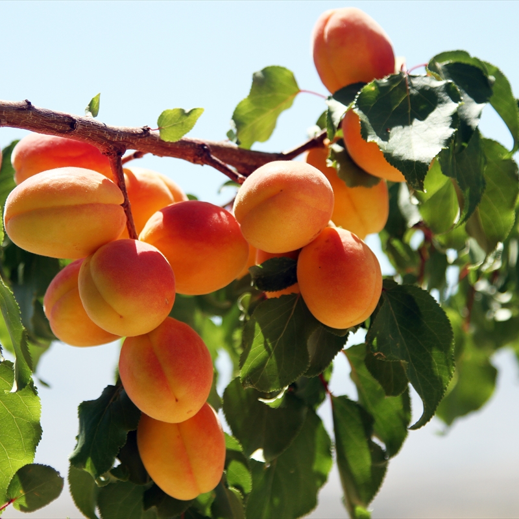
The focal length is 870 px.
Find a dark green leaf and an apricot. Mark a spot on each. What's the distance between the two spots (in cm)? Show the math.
Dark green leaf: at (415, 340), depth ≈ 41.9 cm
Apricot: at (64, 213), depth ≈ 37.3 cm
Difference in the image plane ≈ 17.1 cm
Depth difference = 41.9 - 37.3 = 4.6 cm
Total distance = √(difference in the image plane² + depth difference²) = √(17.1² + 4.6²) = 17.7 cm
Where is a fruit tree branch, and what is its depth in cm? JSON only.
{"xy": [123, 135], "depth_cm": 41.1}
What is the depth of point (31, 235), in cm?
37.5
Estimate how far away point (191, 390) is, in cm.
38.4
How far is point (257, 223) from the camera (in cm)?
39.3
